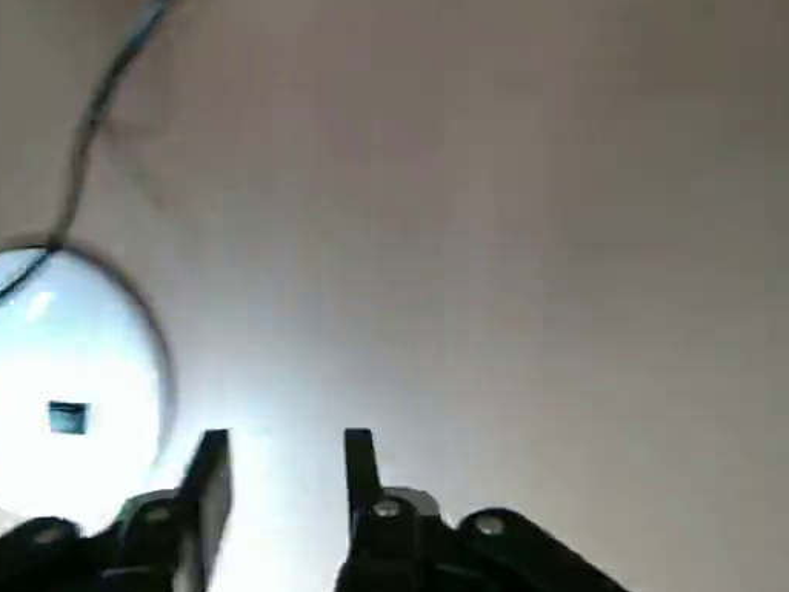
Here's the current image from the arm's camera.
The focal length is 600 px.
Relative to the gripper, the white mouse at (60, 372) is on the left.
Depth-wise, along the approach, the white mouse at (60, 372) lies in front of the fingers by 13.5 cm.
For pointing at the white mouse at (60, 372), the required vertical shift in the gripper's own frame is down.
